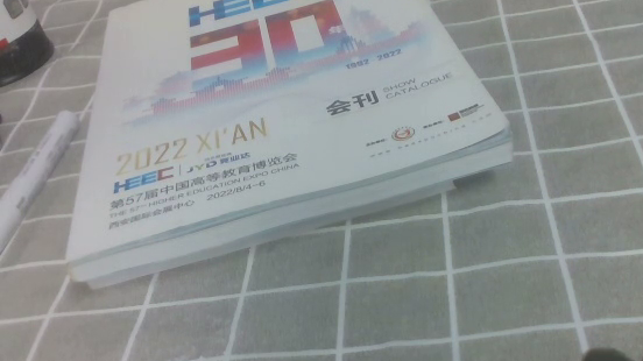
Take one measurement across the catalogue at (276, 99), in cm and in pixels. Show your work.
True size ≈ 20.6 cm
Edges: (83, 154), (458, 49)
Size in pixels = √((458 - 83)² + (154 - 49)²) = 389 px
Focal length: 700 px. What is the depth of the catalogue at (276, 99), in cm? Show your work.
Depth = focal length × true size / size in pixels = 700 × 20.6 / 389 = 37.1 cm
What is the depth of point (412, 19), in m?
0.405
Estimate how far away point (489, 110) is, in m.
0.328
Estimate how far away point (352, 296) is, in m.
0.300
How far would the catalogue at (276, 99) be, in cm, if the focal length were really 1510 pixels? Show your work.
Depth = focal length × true size / size in pixels = 1510 × 20.6 / 389 = 80.0 cm
